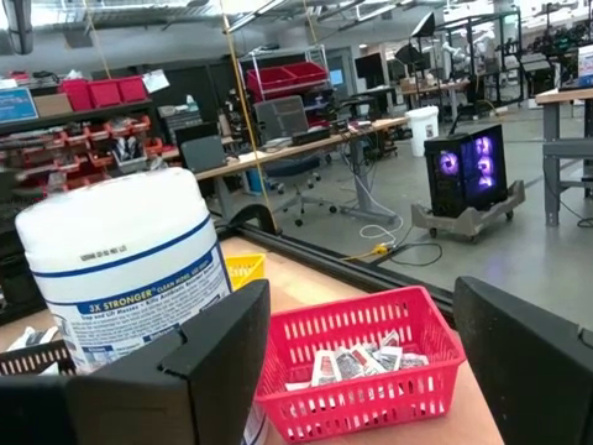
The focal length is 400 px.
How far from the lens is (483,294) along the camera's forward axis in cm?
8.8

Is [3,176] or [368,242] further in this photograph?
[368,242]

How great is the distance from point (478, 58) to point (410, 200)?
2.564 meters

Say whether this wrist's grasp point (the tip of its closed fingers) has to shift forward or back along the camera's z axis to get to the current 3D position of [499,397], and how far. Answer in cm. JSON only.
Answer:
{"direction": "back", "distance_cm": 2.8}

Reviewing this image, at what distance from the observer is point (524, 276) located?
1771 millimetres

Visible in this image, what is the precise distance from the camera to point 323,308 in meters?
0.372

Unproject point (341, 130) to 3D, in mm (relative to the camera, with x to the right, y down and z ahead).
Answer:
(289, -582, 2519)

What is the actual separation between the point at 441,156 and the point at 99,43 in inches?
143.68

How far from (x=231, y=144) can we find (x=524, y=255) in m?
1.889

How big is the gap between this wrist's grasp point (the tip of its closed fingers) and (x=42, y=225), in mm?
146

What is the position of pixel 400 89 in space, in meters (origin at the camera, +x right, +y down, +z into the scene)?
(1.218, -1.543, 4.574)

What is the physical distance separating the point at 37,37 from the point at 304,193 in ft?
9.807

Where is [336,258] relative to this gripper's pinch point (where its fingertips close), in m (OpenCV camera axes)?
(0.040, 0.032, 0.452)

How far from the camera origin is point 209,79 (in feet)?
12.871

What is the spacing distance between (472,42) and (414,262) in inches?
136.19

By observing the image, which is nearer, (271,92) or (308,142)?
(308,142)

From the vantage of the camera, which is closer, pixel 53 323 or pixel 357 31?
pixel 53 323

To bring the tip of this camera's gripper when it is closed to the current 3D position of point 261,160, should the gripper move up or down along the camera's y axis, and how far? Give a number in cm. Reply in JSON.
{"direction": "up", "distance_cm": 35.2}

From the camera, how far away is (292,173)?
8.809ft

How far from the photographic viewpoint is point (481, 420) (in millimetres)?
270

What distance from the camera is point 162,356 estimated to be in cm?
6.4

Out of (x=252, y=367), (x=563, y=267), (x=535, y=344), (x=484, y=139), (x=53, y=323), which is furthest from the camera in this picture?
(x=484, y=139)

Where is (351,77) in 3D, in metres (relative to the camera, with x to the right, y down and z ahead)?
(0.632, -1.654, 4.523)

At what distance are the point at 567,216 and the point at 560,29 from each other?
295.9 cm

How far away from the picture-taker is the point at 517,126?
4170 millimetres

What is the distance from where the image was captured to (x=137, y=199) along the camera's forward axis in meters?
0.180

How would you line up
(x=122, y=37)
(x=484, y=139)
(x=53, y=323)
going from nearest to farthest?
(x=53, y=323)
(x=484, y=139)
(x=122, y=37)
